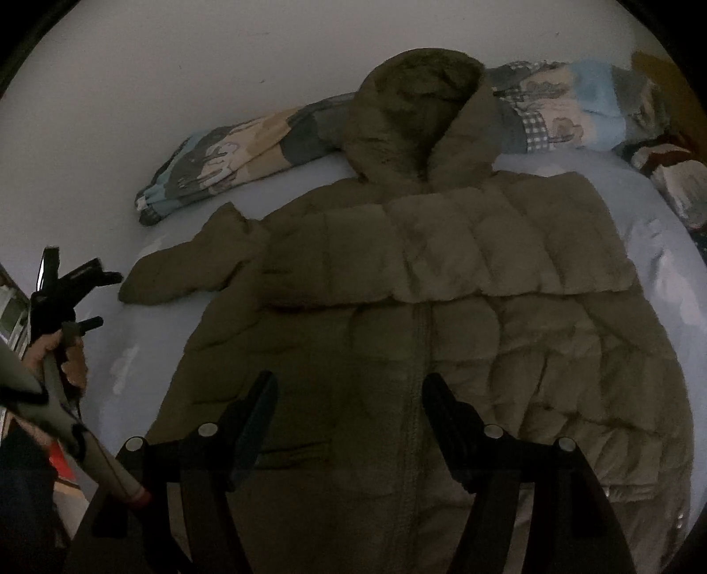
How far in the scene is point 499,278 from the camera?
0.20 metres

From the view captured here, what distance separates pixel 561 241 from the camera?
0.640 ft

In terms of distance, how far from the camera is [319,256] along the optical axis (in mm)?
233

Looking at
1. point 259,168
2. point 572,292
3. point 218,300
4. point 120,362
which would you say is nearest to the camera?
point 572,292

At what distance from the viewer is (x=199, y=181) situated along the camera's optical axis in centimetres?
63.3

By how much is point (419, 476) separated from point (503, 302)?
144mm

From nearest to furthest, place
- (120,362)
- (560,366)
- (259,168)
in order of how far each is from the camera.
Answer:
(560,366) → (120,362) → (259,168)

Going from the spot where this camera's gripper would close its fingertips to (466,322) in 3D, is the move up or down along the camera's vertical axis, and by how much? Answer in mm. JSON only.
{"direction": "up", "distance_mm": 23}

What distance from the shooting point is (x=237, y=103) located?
2.828 feet

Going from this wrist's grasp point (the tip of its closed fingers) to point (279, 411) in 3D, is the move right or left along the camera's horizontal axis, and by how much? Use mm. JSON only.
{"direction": "left", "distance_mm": 52}

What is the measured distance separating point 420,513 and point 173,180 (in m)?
0.94

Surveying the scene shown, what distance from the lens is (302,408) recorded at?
18.1cm

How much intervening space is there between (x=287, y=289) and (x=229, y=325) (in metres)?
0.08

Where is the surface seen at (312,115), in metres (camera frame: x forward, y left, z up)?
(0.520, 0.086, 0.444)

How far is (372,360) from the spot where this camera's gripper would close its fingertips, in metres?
0.07

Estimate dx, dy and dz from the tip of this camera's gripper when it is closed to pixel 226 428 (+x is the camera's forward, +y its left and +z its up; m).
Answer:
(-0.055, 0.040, -0.003)

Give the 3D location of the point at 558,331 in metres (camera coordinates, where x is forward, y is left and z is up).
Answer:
(0.158, -0.157, -0.020)

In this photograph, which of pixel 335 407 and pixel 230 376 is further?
pixel 230 376

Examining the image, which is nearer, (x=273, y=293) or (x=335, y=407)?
(x=335, y=407)

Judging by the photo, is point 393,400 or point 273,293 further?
point 273,293

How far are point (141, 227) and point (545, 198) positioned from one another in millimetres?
1116

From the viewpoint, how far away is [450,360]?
0.572ft

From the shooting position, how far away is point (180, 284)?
1.183ft

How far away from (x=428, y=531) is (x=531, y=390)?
0.11m

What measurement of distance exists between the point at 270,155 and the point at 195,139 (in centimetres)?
53.6

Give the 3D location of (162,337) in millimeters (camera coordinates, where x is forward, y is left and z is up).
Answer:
(339, 282, -49)

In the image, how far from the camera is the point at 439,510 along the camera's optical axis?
4.55 inches
